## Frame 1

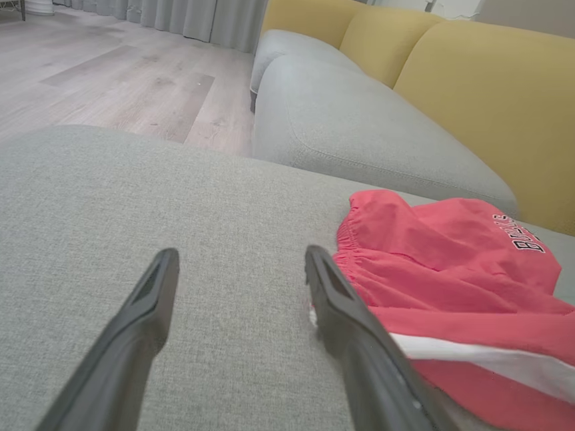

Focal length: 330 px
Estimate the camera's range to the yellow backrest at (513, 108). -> About 94.6cm.
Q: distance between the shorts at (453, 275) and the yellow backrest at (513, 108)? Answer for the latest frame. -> About 88.7cm.
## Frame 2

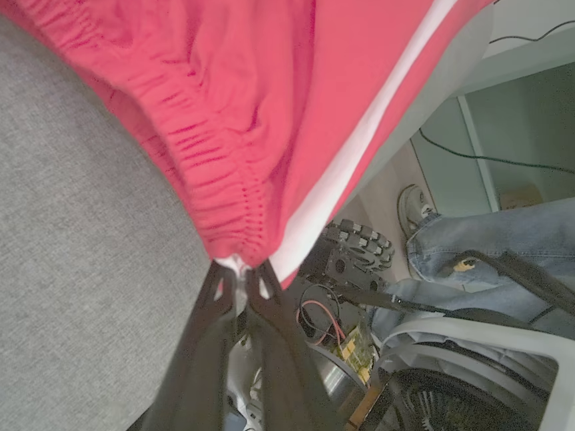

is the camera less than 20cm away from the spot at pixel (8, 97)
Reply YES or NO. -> YES.
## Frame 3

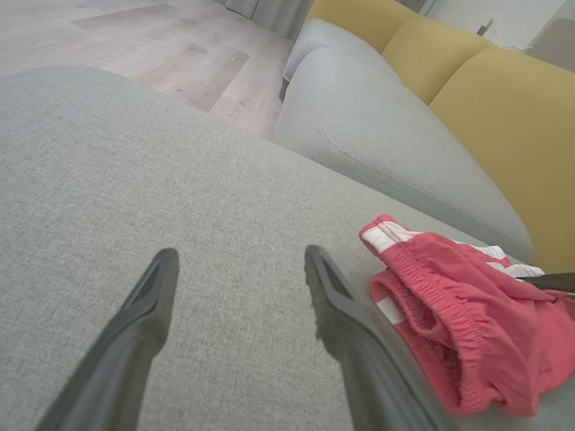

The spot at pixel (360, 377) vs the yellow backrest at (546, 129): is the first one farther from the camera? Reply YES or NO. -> NO.
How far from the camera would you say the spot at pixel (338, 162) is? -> About 64.0cm.
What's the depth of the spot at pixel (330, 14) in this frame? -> About 259.6cm.
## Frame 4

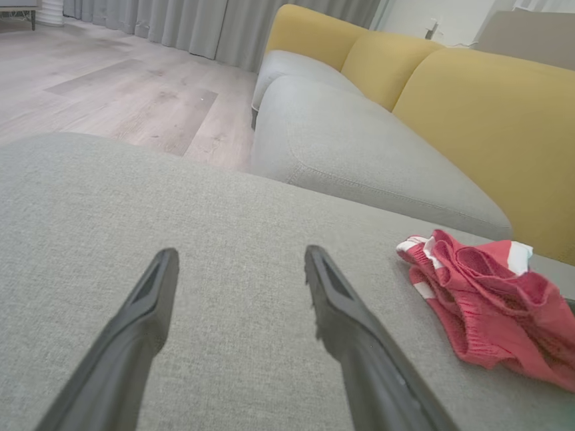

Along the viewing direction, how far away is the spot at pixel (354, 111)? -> About 116.1cm.
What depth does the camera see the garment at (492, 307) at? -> About 26.1cm.
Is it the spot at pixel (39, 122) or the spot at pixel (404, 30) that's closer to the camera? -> The spot at pixel (39, 122).
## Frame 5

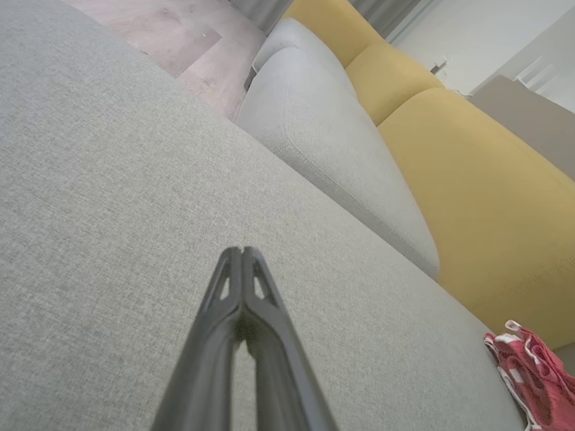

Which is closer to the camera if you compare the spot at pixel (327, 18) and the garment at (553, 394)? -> The garment at (553, 394).
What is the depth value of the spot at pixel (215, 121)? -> About 37.4cm.
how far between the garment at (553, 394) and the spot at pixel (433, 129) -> About 111.5cm.
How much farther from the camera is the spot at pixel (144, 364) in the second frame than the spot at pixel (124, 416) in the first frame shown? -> 11.7cm.
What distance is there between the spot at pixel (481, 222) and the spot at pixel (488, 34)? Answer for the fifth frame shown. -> About 169.0cm.
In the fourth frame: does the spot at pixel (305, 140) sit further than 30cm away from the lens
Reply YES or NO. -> YES.
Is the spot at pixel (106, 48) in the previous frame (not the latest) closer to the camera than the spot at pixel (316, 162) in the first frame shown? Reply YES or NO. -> NO.
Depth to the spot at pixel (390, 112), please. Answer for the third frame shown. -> About 91.9cm.
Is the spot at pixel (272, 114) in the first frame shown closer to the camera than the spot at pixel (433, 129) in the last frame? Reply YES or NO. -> YES.
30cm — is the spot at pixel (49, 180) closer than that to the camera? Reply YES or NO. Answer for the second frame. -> YES.
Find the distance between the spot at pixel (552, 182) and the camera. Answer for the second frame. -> About 97.7cm.
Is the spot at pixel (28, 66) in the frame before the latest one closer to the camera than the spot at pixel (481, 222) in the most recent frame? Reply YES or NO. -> NO.
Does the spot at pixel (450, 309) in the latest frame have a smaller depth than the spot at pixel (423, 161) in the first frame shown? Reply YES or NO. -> YES.
